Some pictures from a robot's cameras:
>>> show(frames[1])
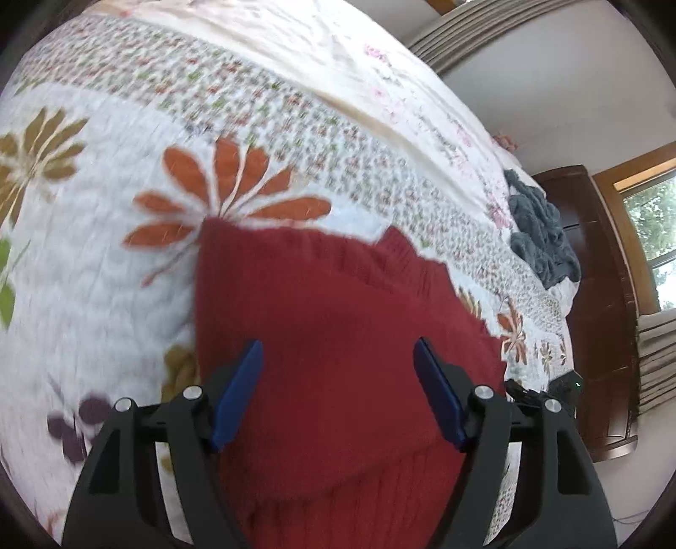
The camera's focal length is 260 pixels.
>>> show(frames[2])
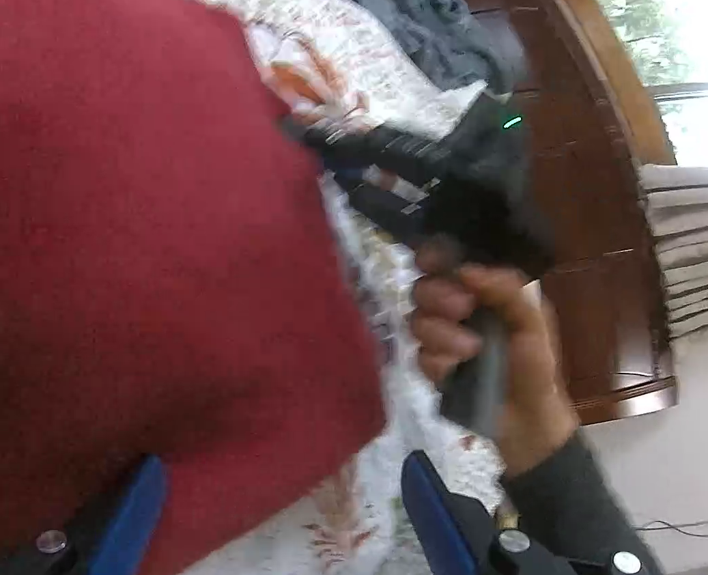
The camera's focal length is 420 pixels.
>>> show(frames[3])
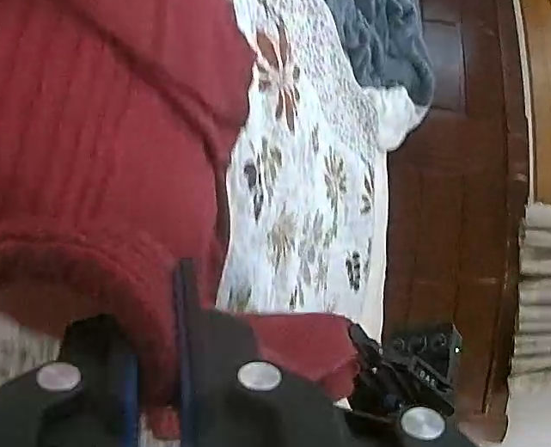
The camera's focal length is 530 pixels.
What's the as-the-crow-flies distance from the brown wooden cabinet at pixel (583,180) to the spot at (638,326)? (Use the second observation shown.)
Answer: 45.6 centimeters.
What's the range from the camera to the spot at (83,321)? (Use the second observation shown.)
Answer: 10.3 centimeters.
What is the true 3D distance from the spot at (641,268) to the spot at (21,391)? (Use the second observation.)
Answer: 139.2 centimeters.
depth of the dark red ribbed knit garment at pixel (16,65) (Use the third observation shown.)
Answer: 26.4 centimeters.
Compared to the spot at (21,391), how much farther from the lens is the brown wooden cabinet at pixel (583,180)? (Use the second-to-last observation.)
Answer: 103.0 centimeters.
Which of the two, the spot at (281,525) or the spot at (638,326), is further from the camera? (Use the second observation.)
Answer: The spot at (638,326).
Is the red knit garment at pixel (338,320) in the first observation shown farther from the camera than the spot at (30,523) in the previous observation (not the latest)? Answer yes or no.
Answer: Yes.
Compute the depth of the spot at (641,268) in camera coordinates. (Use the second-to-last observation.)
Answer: 107.3 centimeters.
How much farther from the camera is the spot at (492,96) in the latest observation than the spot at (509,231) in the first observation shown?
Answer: 97.3 centimeters.
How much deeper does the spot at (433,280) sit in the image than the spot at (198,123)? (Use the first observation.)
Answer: 15.0 centimeters.
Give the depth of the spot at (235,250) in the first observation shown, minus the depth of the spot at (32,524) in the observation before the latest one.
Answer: 9.7 centimeters.
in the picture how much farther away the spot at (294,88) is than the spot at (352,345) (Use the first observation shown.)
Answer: 8.8 centimeters.
